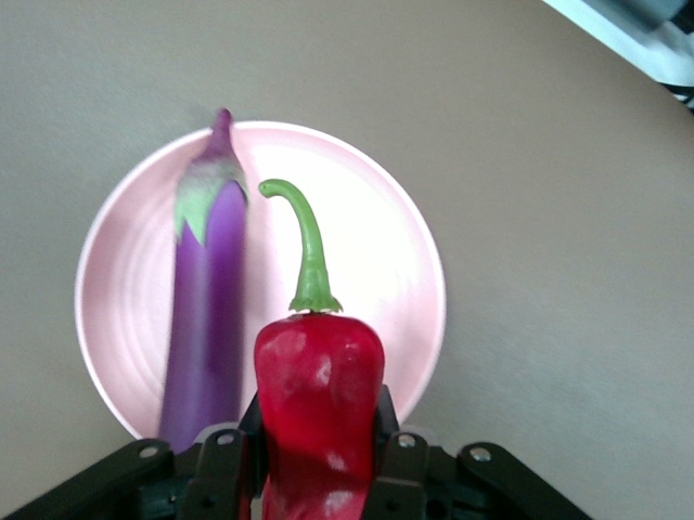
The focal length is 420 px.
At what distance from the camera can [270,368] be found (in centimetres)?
13.0

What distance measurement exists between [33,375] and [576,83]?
14.90 inches

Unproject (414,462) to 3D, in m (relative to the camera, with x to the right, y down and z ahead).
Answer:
(0.016, 0.050, 0.107)

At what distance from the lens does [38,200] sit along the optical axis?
0.247 metres

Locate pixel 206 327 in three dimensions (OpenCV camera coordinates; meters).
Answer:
(-0.069, 0.030, 0.202)

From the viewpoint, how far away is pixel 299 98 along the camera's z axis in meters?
0.254

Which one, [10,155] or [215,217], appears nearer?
[215,217]

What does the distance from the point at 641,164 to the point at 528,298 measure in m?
0.113

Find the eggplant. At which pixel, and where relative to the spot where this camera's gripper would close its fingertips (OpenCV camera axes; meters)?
(207, 314), offset (-0.059, -0.038, 0.038)

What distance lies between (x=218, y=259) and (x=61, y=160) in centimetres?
12.9

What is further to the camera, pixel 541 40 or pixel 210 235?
pixel 541 40

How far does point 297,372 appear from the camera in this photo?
0.127 meters

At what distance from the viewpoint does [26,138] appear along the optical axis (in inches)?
9.67

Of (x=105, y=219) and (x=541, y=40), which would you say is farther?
(x=541, y=40)

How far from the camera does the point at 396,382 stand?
243 mm

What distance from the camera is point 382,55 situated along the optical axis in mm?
256

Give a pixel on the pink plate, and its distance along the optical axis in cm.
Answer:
(418, 272), 24.0 cm

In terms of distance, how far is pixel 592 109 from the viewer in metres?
0.264

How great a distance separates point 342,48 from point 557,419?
27.0 cm
